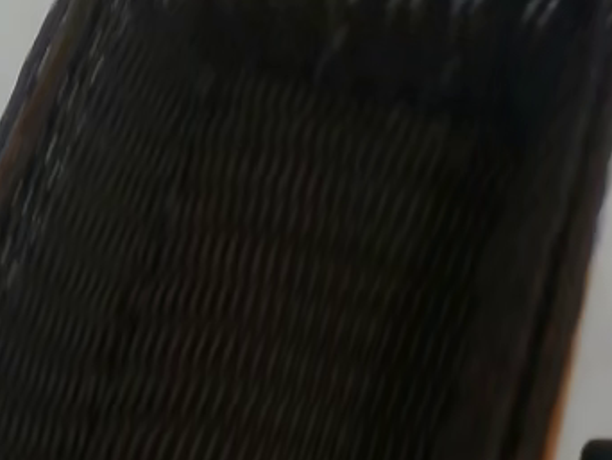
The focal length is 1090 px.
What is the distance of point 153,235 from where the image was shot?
0.503m

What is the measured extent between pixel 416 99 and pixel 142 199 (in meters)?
0.136

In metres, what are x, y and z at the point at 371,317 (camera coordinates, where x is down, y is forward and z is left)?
(0.038, 0.476, -0.028)

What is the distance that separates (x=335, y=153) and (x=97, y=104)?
111 mm

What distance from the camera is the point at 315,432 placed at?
456 millimetres

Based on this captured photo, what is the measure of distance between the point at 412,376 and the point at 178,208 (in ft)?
0.436

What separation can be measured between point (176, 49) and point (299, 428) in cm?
19.1

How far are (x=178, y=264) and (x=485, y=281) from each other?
0.136 metres

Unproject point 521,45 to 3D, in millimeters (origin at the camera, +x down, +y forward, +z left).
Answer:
(-79, 482, -92)

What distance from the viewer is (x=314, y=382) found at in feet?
1.529

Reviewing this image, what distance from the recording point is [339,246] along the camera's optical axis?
0.491m

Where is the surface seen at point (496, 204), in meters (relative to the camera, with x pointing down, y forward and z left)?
(-0.011, 0.493, -0.084)

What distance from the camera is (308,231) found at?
1.626 feet

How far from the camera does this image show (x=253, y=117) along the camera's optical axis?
0.523m

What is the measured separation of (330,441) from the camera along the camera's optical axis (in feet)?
1.491

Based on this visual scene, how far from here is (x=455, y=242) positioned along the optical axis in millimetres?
487

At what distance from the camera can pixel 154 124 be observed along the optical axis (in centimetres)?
51.3

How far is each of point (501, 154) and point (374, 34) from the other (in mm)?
79
